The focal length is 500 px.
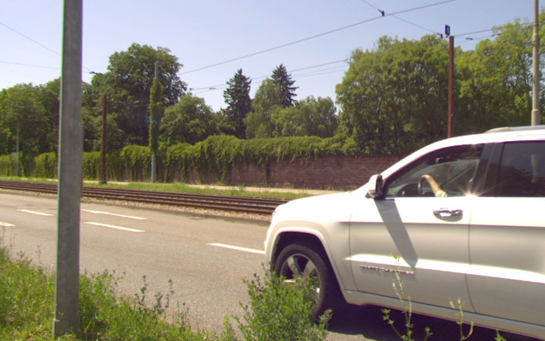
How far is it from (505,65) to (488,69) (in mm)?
835

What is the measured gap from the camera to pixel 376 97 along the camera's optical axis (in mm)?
25096

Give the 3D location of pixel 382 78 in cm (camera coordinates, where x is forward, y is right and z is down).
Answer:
(2485, 558, -455)

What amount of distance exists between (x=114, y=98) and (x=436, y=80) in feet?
122

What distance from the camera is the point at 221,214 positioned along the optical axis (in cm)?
1827

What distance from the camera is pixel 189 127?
47.3 m

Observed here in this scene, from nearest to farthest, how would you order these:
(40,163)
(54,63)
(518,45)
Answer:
(54,63) → (518,45) → (40,163)

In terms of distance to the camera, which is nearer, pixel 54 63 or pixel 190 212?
pixel 54 63

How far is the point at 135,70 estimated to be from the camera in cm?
5288

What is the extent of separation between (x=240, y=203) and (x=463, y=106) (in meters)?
11.3

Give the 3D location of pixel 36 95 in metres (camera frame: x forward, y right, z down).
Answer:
(74.14, -33.15, -10.40)

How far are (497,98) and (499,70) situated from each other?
1548 millimetres

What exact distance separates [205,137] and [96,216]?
3043 centimetres

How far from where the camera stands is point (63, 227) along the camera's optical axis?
14.3 metres

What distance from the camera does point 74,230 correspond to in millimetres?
13607

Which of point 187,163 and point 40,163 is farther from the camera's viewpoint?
point 40,163

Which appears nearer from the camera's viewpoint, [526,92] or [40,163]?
[526,92]

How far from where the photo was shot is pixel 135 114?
174 feet

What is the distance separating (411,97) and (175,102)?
3584 cm

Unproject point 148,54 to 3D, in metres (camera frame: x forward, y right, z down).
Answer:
(52.95, -12.71, -11.66)

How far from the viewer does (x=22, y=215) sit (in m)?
18.2

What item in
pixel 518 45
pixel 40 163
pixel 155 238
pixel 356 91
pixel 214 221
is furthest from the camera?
pixel 40 163

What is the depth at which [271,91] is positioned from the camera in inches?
2759
